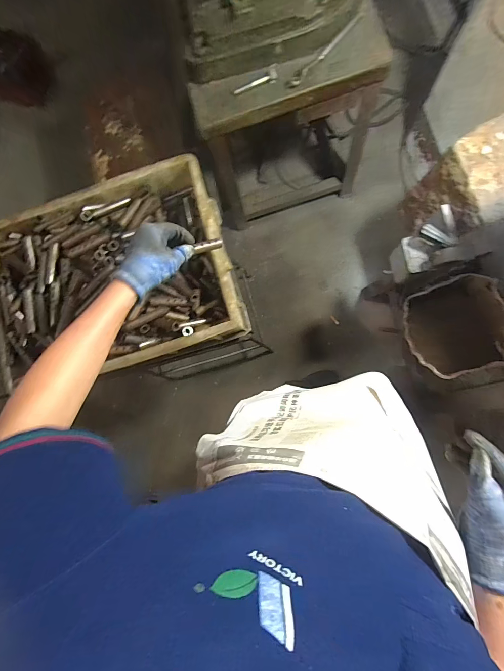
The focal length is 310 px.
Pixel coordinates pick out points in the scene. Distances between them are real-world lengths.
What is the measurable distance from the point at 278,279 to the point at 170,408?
0.745 metres

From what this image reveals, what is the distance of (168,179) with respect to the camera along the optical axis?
24.19 inches

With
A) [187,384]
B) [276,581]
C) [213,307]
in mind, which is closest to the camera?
[276,581]

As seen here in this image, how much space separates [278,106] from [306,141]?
0.679m

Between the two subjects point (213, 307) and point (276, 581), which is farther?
point (213, 307)

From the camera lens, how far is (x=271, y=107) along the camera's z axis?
0.809m

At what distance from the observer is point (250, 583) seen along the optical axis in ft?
0.565

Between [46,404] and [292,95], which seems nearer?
[46,404]

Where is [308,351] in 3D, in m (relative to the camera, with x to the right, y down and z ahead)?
(0.253, 0.071, 1.384)

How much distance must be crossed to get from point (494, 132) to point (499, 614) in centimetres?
88.8

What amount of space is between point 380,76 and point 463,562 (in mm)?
989

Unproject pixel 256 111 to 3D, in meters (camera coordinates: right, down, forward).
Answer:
(0.013, -0.589, 0.816)

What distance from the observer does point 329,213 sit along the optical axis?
132.2 cm

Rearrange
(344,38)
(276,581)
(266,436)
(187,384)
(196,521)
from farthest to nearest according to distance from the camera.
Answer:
(187,384) → (344,38) → (266,436) → (196,521) → (276,581)

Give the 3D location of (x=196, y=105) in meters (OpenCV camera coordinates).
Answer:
(-0.146, -0.600, 0.811)

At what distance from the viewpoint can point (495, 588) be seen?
12.43 inches

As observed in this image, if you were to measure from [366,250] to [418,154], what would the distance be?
445mm

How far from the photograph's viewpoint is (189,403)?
137.6 centimetres

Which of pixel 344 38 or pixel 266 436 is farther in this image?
pixel 344 38

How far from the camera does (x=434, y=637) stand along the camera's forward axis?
0.603 ft

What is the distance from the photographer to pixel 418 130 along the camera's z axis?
1253 millimetres

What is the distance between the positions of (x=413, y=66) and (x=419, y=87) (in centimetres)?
8.8

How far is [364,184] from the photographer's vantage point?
1.457m
